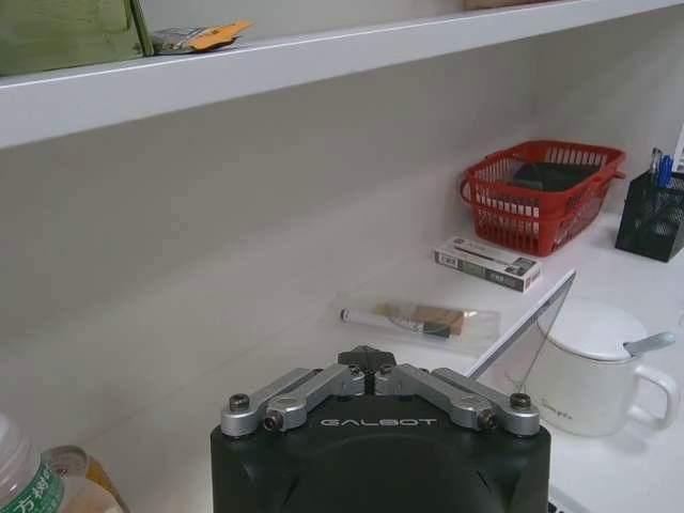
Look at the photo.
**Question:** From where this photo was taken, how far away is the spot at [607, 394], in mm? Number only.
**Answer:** 352

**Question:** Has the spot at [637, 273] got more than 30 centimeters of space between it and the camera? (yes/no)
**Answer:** Yes

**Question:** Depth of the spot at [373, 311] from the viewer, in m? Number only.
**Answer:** 0.559

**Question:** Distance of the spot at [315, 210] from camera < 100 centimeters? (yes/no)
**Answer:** Yes

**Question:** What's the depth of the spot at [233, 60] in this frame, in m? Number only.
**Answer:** 0.170

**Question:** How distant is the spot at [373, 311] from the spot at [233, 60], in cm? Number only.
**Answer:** 42.5

